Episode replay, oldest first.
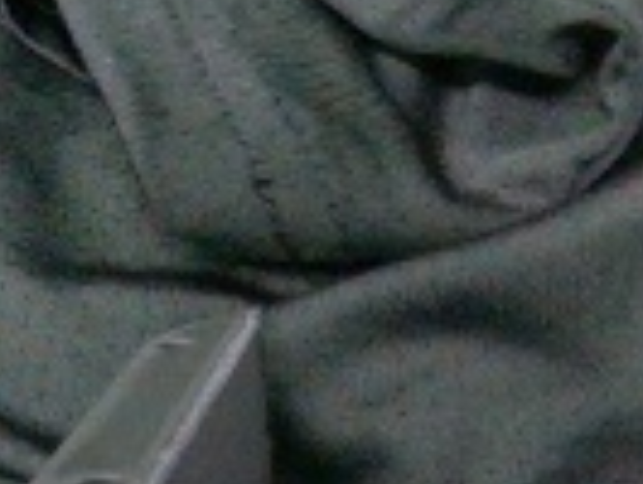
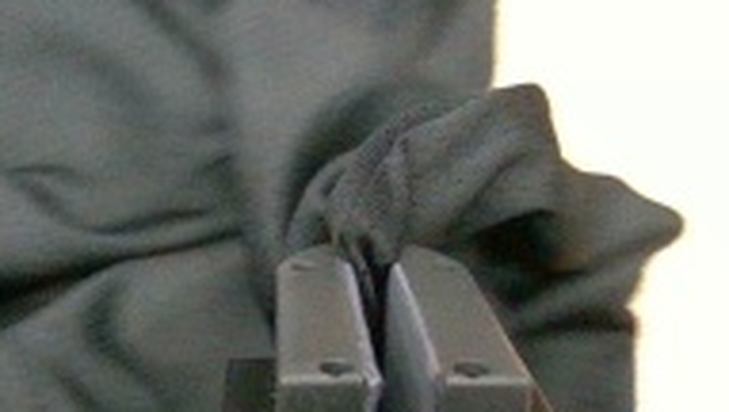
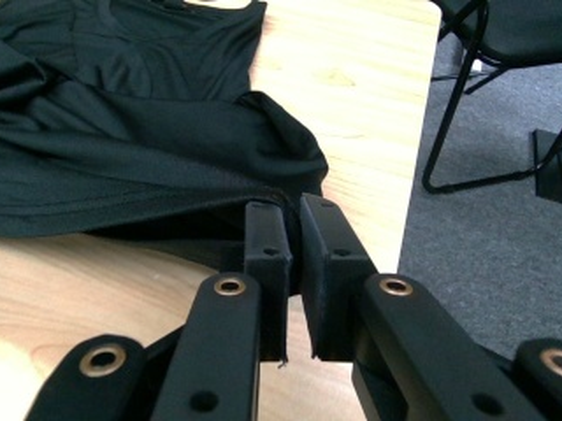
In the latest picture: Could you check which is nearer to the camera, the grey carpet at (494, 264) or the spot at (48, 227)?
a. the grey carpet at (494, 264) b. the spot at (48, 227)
b

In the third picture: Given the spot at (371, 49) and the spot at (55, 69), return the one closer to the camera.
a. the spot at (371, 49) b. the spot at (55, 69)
b

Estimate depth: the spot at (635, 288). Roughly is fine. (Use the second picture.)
5 inches.

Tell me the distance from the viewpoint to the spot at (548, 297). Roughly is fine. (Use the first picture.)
4 inches.

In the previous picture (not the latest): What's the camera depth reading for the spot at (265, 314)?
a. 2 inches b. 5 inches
b

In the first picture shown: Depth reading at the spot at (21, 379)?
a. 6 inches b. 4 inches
b

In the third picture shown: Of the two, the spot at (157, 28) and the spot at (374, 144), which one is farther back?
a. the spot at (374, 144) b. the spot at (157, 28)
b

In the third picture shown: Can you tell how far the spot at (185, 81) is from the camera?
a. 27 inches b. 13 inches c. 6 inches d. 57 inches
b

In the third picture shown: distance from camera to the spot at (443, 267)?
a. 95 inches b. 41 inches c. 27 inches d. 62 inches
b

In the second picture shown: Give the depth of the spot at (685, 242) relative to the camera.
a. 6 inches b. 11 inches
a

